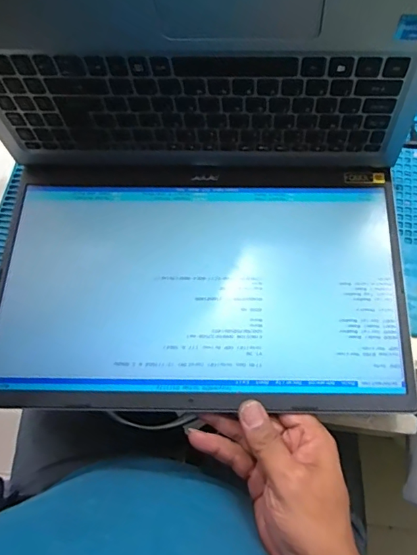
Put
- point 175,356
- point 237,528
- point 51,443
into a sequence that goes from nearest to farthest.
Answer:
point 237,528
point 175,356
point 51,443

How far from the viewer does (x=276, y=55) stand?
0.32 meters

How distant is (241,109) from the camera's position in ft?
1.22

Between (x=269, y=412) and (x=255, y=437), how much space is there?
0.086ft

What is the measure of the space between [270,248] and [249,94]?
132 millimetres

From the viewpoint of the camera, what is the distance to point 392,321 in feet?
1.23

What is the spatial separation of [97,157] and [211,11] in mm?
189

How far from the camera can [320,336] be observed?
380 millimetres

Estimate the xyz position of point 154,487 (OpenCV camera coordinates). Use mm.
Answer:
(-42, 169, 381)

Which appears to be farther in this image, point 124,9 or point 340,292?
point 340,292

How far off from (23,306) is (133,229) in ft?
0.38

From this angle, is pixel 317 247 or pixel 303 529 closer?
pixel 303 529

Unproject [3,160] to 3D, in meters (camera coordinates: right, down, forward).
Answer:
(-0.200, -0.117, 0.476)

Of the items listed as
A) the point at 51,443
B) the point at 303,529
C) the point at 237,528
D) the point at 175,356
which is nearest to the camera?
the point at 303,529

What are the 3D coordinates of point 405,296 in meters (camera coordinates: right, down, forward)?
(0.172, 0.016, 0.384)

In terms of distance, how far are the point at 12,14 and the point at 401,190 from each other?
0.35 meters

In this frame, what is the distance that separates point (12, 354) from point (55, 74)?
229 mm

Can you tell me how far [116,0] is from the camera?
1.034 feet

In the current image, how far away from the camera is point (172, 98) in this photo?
1.210 ft

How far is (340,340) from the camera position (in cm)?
37.6

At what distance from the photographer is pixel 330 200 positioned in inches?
16.62

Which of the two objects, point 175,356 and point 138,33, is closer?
point 138,33

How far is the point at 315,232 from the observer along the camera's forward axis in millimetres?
410
